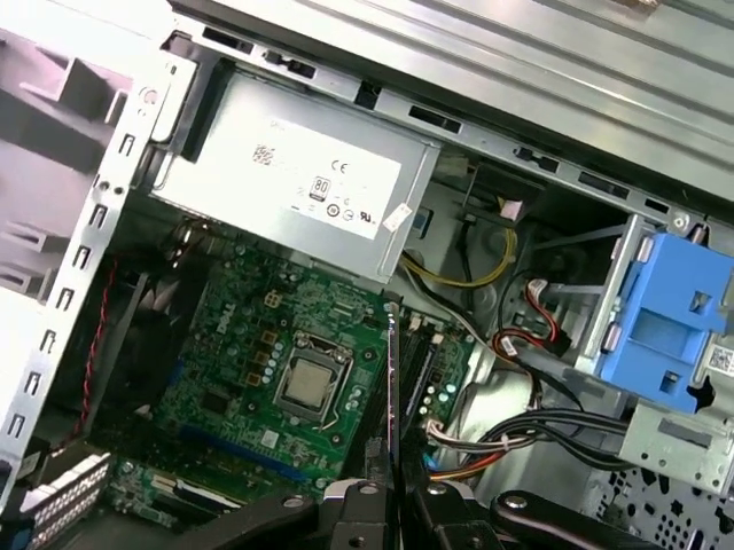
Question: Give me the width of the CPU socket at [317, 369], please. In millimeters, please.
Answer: 47

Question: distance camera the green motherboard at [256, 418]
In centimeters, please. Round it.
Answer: 38

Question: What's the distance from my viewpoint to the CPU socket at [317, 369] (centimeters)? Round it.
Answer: 37

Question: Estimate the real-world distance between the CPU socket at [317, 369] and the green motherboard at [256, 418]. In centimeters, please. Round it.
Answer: 7

